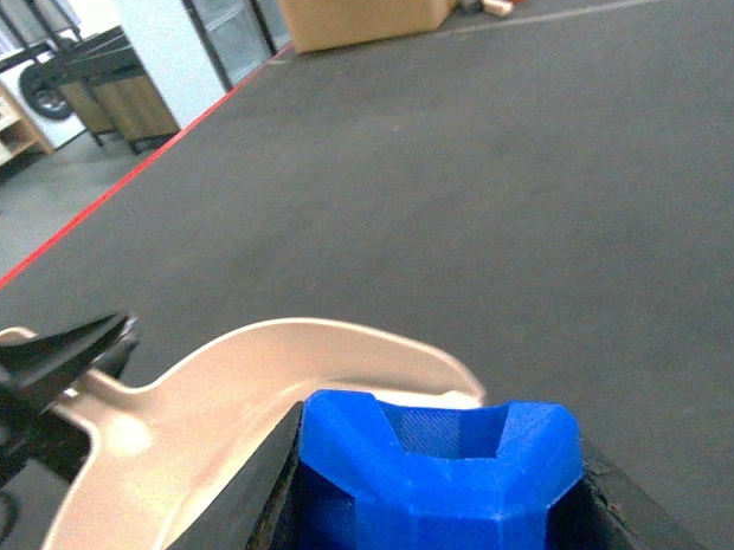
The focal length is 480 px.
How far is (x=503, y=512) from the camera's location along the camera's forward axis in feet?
0.195

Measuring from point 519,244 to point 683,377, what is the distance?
0.760 feet

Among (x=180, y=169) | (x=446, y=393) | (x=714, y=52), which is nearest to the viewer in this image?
(x=446, y=393)

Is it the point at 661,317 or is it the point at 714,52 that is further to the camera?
the point at 714,52

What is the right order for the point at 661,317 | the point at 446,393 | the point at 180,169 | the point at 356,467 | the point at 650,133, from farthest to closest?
the point at 180,169
the point at 650,133
the point at 661,317
the point at 446,393
the point at 356,467

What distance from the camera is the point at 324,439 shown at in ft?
0.257

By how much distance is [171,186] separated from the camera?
3.178 feet

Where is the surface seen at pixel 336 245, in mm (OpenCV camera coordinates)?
(-41, -41, 657)

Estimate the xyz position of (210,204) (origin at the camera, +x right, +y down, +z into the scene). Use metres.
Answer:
(-0.282, -0.128, 0.864)

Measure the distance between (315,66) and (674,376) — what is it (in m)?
1.189

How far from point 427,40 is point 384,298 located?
0.903m

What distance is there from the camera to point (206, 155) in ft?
3.409

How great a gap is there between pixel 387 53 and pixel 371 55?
53 mm

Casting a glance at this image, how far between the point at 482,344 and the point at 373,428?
1.341 ft

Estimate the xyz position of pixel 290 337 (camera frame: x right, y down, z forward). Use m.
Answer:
(-0.047, 0.039, 0.297)

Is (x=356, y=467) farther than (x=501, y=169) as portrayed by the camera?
No

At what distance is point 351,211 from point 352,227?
44 millimetres

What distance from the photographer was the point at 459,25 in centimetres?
122.4

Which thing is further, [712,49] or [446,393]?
[712,49]

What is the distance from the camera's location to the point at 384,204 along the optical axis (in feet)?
2.308

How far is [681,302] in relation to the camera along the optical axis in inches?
17.15

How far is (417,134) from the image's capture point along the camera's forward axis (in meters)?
0.841

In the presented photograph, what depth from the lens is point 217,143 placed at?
1075mm
